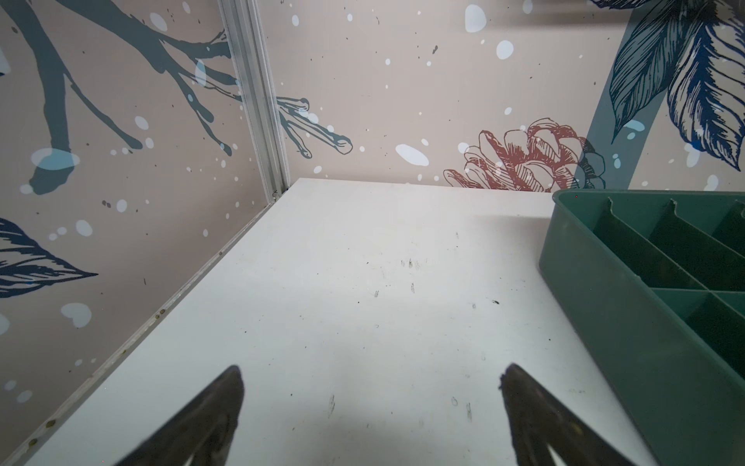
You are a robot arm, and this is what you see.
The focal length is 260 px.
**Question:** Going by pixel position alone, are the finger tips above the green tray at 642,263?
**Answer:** no

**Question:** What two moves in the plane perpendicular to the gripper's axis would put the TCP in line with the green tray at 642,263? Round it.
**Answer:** 24 centimeters right / 4 centimeters down

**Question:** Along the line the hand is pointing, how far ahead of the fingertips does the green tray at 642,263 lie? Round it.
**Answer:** 13 centimeters

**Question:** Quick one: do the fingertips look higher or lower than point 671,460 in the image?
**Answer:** higher

